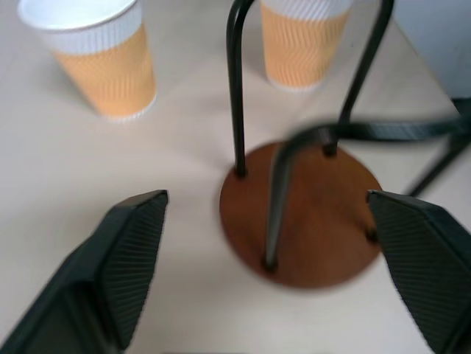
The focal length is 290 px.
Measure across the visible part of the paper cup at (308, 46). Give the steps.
Real size ~ 5.7 cm
Opposite edges: (263, 46), (337, 46)
Apparent size = 337 - 263 = 74 px
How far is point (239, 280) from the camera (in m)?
0.167
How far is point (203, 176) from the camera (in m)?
0.207
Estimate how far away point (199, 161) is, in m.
0.214
